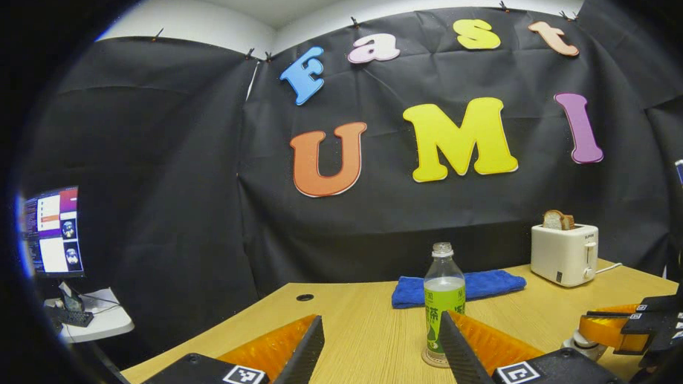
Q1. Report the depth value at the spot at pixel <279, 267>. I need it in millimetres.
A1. 807 millimetres.

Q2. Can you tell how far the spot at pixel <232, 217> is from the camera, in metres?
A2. Somewhere near 0.856 metres.

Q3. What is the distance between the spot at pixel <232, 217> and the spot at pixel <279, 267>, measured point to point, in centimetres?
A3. roughly 28.5 centimetres

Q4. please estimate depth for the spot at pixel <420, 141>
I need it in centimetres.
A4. Roughly 68.6 centimetres.

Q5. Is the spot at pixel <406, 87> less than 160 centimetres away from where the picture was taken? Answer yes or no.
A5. yes

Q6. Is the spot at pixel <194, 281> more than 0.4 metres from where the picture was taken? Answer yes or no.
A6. yes

